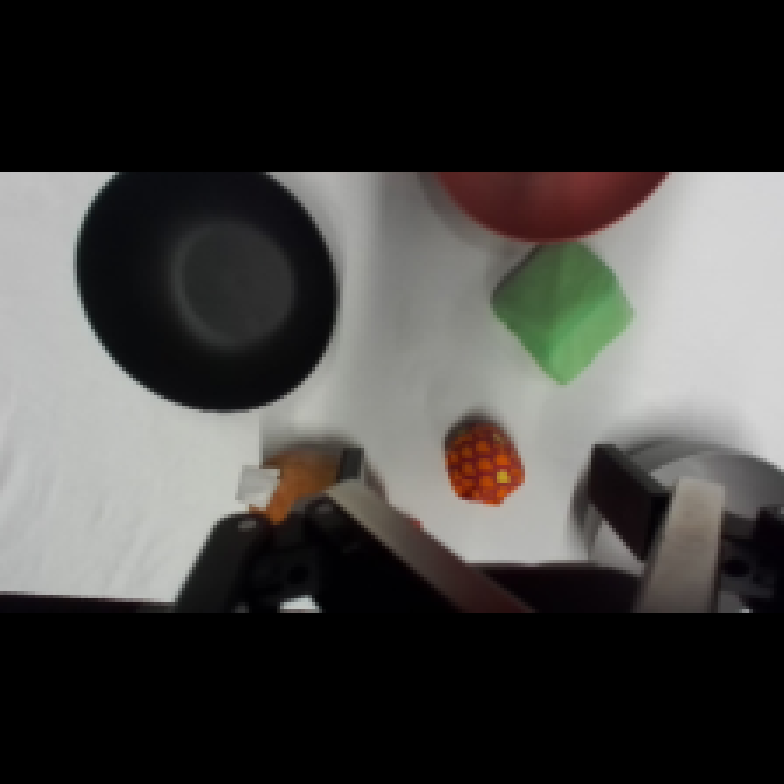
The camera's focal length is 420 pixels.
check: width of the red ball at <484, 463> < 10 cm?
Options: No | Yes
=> Yes
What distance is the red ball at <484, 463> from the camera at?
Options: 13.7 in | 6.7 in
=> 13.7 in
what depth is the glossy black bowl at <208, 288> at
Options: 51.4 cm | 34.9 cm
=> 34.9 cm
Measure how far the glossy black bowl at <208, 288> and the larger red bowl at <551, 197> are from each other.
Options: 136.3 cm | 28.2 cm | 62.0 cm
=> 28.2 cm
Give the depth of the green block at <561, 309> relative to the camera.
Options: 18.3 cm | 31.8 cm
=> 31.8 cm
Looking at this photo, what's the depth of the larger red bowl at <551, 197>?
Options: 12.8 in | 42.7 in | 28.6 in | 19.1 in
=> 12.8 in
